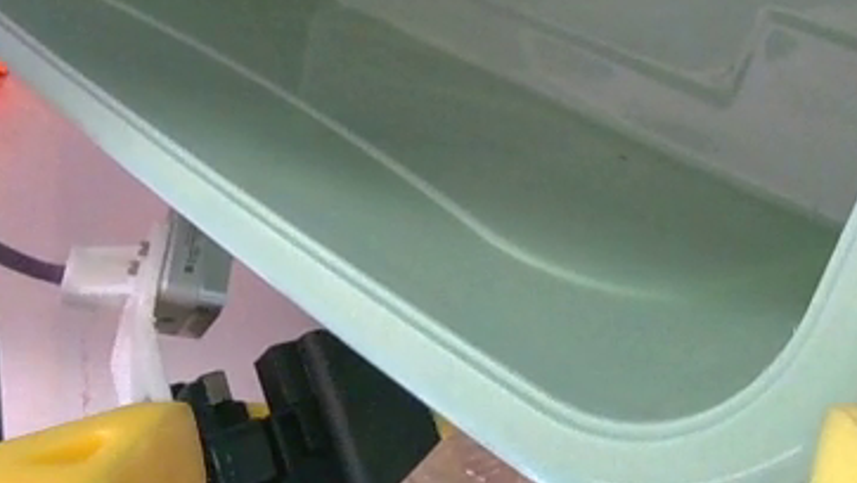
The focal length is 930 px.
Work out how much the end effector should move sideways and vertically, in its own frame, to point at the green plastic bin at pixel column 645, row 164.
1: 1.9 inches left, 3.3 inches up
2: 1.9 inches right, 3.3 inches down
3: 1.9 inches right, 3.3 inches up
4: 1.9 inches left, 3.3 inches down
2: 1.9 inches right, 3.3 inches down
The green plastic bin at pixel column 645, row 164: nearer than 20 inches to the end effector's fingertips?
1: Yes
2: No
1: Yes
